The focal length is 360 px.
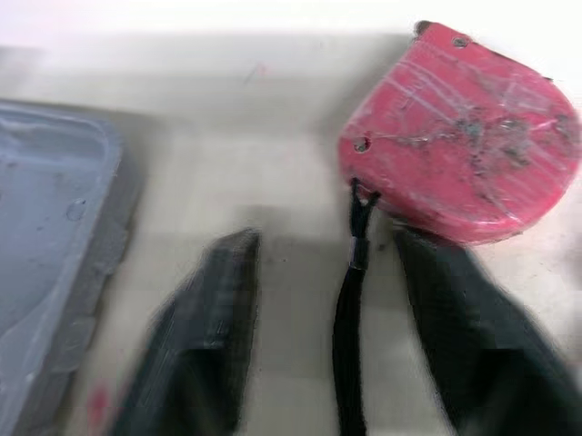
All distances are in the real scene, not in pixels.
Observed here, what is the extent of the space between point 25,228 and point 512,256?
0.14m

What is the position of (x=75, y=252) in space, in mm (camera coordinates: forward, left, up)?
(87, 53, -8)

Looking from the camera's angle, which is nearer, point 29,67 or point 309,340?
point 309,340

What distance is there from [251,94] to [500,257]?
0.304 feet

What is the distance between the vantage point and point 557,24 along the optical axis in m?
0.12

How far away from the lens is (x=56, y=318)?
0.267 ft

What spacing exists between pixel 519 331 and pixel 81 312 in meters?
0.10

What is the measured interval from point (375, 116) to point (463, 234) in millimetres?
39

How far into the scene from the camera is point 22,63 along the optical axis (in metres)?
0.14

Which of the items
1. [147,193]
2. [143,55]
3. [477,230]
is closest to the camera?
[477,230]

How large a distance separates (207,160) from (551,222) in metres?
0.10

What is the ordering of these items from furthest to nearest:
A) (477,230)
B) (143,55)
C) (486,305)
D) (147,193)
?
(143,55), (147,193), (477,230), (486,305)

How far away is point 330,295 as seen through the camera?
9.6 centimetres

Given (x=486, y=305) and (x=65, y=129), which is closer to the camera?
(x=486, y=305)

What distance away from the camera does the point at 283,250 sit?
0.10 metres

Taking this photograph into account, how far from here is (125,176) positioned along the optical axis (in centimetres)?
10.1

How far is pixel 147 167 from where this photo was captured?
117 millimetres

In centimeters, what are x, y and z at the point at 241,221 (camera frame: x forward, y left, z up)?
(10.7, 1.5, -0.1)

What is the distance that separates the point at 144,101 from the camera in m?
0.13

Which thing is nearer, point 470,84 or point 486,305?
point 486,305

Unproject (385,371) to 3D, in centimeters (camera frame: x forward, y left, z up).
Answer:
(8.8, -2.3, -3.8)

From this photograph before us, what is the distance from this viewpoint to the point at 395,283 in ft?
0.32
